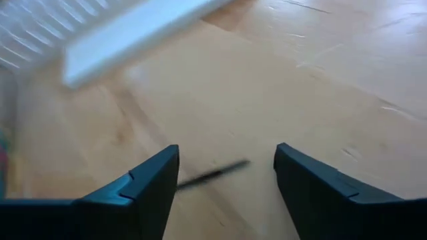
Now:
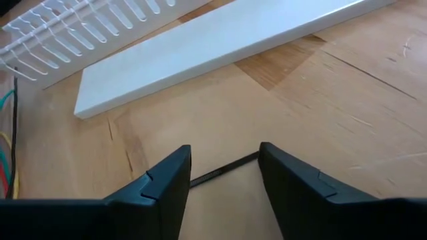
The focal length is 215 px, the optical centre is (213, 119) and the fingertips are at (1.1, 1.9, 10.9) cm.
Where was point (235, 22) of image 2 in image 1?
out of view
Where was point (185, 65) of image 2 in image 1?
[161, 23]
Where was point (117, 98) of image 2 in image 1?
[104, 59]
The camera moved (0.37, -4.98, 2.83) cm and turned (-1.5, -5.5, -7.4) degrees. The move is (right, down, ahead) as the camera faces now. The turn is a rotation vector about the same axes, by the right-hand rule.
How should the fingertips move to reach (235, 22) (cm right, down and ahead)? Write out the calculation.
In image 1: out of view, so can't triangulate
Depth by eye ≈ 15.4 cm
Right of the camera = (x − centre x) × depth / focal length = (235 − 213) × 15.4 / 215 = 1.6 cm
Down from the camera = (y − centre y) × depth / focal length = (22 − 119) × 15.4 / 215 = -6.9 cm
Offset = (right, down, depth) − fingertips = (1.6, -6.9, 15.4) − (1.1, 1.9, 10.9) = (0.5, -8.8, 4.5) cm
Would closing now pinch that exact spot? no
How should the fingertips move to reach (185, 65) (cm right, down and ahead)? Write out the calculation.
In image 1: (161, 23)
Lens distortion: small
With the camera's turn undone = (161, 23) rotated by (1.5, 5.5, 7.4) degrees = (195, 13)
Disparity in y = 13 − 65 = -52 px
Pixels from centre = 13 − 119 = -106 px
Depth = (focal length × move down − pixels from centre × move ahead) / disparity = (215 × (-4.98) − (-106) × 2.83) / (-52) = (-1070.7 − (-299.98)) / (-52) = -770.72 / (-52) = 14.8 cm
Right of the camera = (x − centre x) × depth / focal length = (185 − 213) × 14.8 / 215 = -1.9 cm
Down from the camera = (y − centre y) × depth / focal length = (65 − 119) × 14.8 / 215 = -3.7 cm
Offset = (right, down, depth) − fingertips = (-1.9, -3.7, 14.8) − (1.1, 1.9, 10.9) = (-3.0, -5.6, 3.9) cm
Would closing now pinch that exact spot? no
